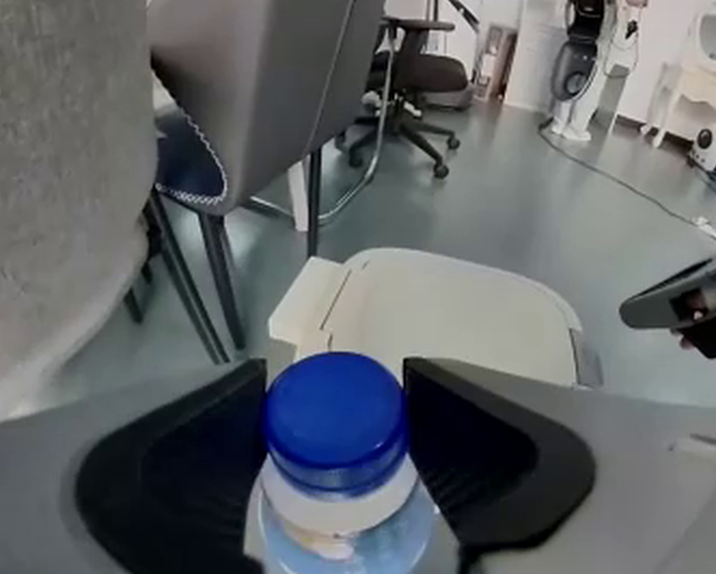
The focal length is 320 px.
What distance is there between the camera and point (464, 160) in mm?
1543

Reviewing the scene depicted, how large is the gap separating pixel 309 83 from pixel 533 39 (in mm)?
2952

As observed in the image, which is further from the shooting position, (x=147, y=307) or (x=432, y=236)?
(x=432, y=236)

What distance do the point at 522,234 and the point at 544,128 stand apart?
63.22 inches

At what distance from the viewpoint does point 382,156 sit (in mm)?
1505

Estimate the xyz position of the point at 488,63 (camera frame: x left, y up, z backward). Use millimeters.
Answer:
(-1205, 1904, -2341)

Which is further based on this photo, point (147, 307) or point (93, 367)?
point (147, 307)

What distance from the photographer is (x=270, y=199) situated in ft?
3.742

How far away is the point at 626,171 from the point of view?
1711 mm

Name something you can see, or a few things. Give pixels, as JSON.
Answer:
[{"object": "clear plastic bottle", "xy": [343, 521]}]

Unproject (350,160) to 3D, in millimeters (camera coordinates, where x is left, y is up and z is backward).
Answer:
(31, 564, -1389)

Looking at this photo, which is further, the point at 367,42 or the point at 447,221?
the point at 447,221

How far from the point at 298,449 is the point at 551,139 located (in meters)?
2.527

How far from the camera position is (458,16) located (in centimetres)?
167.4

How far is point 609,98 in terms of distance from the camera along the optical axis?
2.329 m

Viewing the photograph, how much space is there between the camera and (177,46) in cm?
22.5

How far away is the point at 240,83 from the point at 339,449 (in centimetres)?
32.1

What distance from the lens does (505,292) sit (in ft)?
1.226
